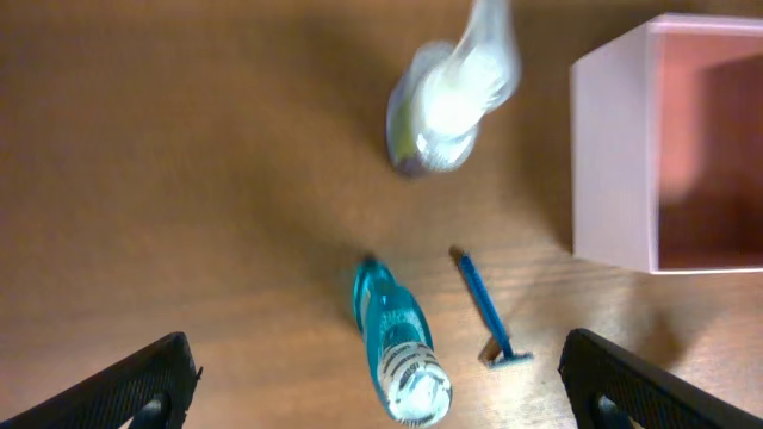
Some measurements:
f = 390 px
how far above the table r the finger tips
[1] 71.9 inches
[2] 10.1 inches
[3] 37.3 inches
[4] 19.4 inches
2
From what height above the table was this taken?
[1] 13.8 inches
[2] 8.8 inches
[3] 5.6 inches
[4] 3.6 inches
1
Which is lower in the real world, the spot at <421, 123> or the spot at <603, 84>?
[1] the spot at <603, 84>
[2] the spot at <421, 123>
1
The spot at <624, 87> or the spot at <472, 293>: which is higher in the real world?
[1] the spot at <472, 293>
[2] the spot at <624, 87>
2
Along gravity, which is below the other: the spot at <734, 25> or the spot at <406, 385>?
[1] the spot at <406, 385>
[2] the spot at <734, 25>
2
